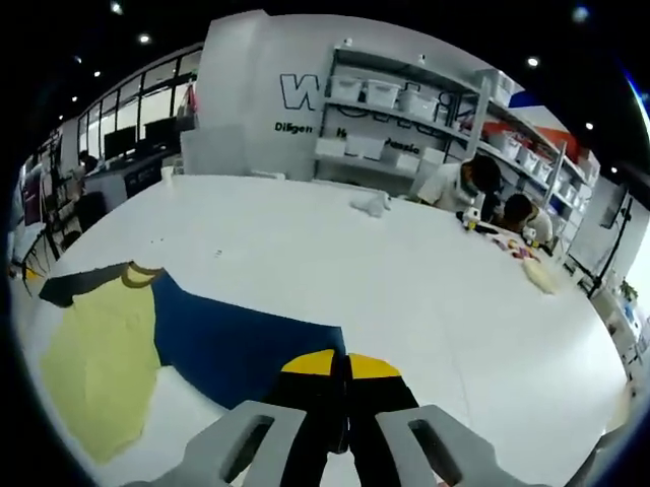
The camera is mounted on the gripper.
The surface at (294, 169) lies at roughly 244 centimetres from the camera.
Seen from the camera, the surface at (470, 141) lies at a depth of 157 centimetres.
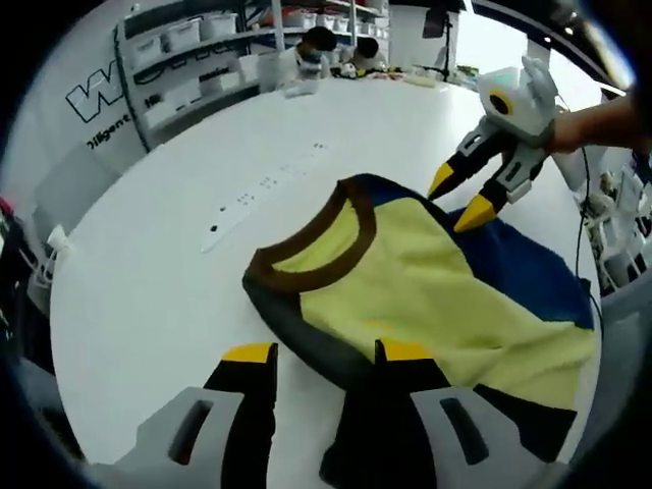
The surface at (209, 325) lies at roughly 16 centimetres from the camera.
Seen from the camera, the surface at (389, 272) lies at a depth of 17 centimetres.
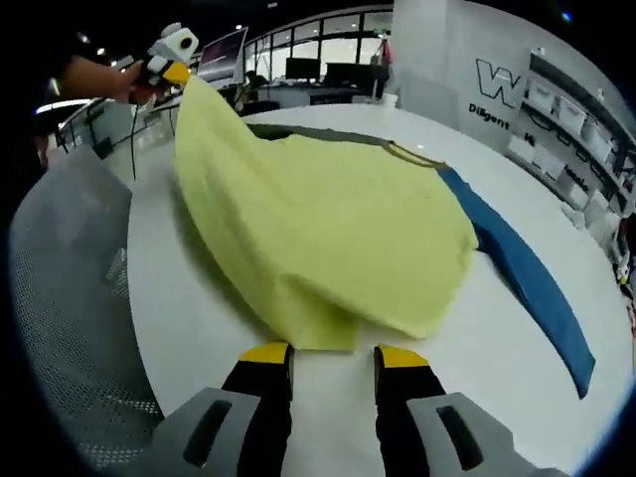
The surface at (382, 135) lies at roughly 44 centimetres from the camera.
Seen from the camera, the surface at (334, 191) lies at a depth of 23 centimetres.
